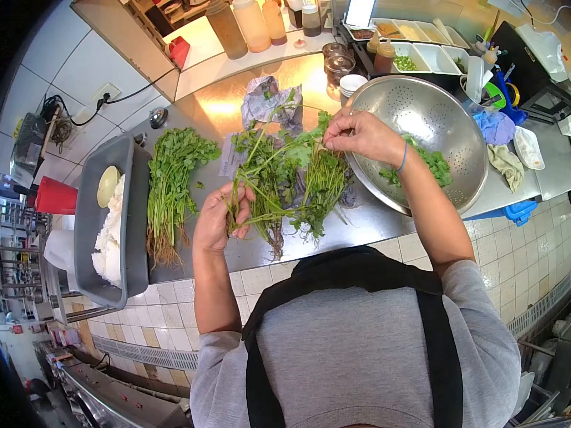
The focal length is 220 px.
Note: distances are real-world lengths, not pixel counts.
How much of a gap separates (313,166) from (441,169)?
0.308 m

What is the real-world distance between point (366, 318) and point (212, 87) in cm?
75.7

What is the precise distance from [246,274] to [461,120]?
134.7 cm

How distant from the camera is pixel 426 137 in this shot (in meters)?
0.443

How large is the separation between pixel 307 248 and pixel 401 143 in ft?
1.017

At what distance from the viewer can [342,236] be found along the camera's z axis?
467 millimetres

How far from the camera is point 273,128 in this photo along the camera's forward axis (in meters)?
0.541

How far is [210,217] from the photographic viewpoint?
0.305 metres

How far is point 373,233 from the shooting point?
0.459 m

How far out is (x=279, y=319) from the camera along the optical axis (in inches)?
8.85

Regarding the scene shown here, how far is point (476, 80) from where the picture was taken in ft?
1.118

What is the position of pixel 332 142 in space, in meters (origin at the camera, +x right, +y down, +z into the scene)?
(0.064, -0.102, 0.295)

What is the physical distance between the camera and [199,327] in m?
0.343

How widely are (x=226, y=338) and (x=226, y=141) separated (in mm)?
471

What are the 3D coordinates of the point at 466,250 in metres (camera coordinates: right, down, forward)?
(0.272, 0.053, 0.244)

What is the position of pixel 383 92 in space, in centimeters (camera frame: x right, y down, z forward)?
(21.5, -28.6, 40.9)

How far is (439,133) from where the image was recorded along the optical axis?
42.0cm

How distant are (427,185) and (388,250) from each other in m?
1.009
